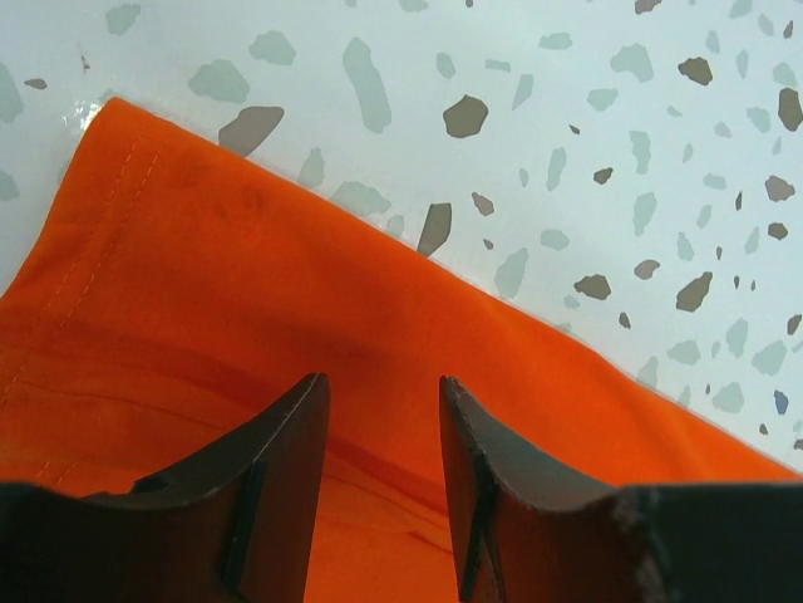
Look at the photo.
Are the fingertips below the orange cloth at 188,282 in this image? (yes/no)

Yes.

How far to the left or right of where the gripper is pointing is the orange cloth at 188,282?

6.1 centimetres left.

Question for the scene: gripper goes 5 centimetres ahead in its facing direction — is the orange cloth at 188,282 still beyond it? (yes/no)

No

